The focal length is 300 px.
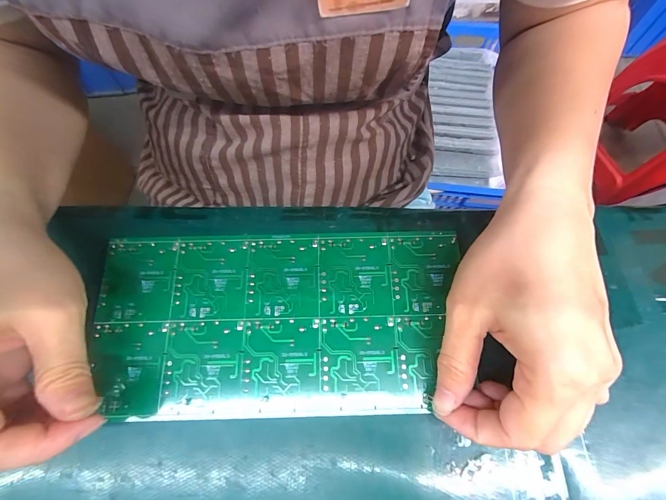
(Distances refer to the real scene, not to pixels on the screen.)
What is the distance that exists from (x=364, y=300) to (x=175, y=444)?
13.4 centimetres

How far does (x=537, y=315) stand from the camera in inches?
4.91

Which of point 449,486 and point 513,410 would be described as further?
point 449,486

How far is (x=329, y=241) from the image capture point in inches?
7.83

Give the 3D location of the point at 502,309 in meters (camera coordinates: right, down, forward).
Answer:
(0.076, 0.027, 0.137)

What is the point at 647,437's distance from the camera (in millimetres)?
167

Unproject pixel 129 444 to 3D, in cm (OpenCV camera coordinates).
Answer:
(-11.5, 11.0, 17.1)

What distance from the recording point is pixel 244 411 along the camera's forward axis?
17.1 cm

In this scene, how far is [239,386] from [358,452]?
7.6cm

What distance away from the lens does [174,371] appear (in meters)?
0.177

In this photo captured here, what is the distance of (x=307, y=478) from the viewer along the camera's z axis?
0.164 metres

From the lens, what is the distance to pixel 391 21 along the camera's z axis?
170 millimetres

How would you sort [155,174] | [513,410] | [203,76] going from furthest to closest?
[155,174] > [203,76] > [513,410]

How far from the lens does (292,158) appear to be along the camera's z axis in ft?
0.905

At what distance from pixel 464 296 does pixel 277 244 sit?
0.116m

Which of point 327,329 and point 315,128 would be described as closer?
point 327,329

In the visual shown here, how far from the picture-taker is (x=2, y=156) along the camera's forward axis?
17.1 cm

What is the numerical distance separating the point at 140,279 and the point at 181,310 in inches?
1.37

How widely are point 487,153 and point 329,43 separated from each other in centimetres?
81.1

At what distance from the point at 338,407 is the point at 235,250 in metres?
0.114

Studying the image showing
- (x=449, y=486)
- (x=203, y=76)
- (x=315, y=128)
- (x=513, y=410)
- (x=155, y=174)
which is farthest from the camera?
(x=155, y=174)

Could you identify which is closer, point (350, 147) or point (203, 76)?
point (203, 76)

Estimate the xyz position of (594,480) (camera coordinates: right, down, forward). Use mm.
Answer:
(138, 122, 160)
